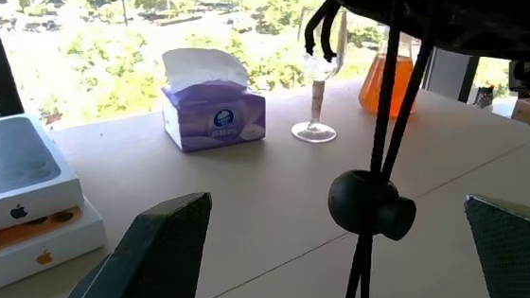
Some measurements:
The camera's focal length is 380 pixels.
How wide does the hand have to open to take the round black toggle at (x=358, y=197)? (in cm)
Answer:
That'd be about 1.6cm.
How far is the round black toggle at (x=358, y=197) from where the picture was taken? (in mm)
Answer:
It's about 101mm away.
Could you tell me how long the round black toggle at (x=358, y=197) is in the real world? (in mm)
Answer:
Best guess, 25mm.
